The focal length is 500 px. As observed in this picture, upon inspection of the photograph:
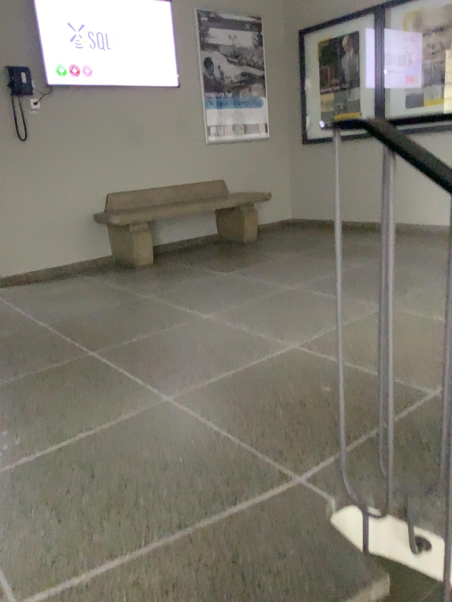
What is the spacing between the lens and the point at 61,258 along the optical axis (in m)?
4.24

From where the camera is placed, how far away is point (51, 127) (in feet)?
13.2

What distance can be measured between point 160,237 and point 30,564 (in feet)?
12.7

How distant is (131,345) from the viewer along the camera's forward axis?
2.51 metres

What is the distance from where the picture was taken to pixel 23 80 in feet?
12.4

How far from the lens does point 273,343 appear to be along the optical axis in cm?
238

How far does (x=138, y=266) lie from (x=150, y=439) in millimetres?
2702

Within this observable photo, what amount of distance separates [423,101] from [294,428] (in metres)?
3.72

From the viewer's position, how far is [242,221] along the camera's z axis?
4797 millimetres

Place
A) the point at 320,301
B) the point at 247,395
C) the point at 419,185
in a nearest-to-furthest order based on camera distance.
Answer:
the point at 247,395
the point at 320,301
the point at 419,185

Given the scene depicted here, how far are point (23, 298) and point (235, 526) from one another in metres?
2.78

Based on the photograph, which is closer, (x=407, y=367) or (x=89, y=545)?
(x=89, y=545)

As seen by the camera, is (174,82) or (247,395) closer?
(247,395)

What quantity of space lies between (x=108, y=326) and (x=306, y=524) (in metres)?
1.85

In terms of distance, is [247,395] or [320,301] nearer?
[247,395]

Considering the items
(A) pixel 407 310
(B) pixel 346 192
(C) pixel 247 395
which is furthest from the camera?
(B) pixel 346 192

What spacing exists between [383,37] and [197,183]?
213 centimetres

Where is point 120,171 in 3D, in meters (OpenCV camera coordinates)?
(-0.94, -1.10, 4.47)

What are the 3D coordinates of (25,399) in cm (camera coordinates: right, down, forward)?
(-79, 42, 198)

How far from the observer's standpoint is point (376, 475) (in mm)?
1347

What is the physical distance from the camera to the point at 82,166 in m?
4.25

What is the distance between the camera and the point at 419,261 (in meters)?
3.64

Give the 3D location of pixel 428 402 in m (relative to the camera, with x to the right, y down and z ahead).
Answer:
(0.71, 0.37, 1.74)
